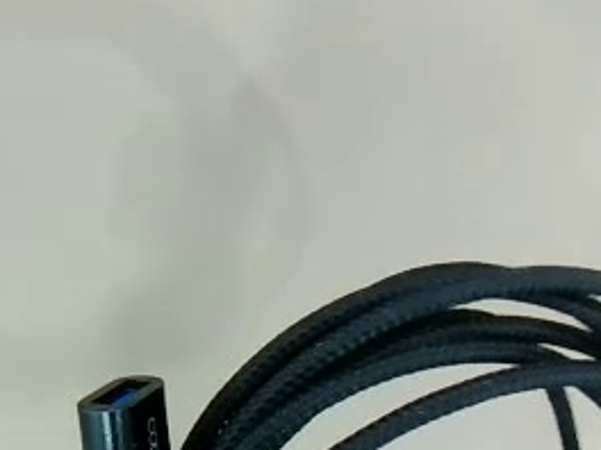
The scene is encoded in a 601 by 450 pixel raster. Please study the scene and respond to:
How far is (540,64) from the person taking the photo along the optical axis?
29.4cm

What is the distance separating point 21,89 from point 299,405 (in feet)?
0.565

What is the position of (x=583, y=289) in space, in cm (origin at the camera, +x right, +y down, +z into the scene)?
(4.9, 1.0, 13.6)

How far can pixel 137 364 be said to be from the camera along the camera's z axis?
0.868ft

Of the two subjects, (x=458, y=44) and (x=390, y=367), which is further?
(x=458, y=44)

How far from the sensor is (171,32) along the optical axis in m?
0.262

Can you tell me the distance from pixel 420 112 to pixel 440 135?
0.011m

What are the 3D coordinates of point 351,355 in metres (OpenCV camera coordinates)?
(0.008, 0.020, 0.126)

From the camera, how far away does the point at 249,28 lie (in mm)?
268

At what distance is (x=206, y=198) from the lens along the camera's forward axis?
0.877ft

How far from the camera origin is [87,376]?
0.856 ft

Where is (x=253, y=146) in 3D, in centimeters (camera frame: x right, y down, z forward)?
(-1.5, -2.6, 27.0)

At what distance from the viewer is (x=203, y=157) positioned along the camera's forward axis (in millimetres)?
267

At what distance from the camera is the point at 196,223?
267 millimetres

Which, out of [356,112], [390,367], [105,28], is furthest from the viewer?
[356,112]

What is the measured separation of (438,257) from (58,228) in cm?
13.1

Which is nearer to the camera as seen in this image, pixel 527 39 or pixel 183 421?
pixel 183 421

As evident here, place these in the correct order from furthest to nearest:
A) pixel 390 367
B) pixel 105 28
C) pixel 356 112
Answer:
pixel 356 112 → pixel 105 28 → pixel 390 367

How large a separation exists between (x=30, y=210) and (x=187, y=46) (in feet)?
0.243

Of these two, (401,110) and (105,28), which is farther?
(401,110)

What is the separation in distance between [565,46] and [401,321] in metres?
0.207

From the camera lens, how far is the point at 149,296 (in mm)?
265

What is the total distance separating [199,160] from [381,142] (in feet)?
0.206
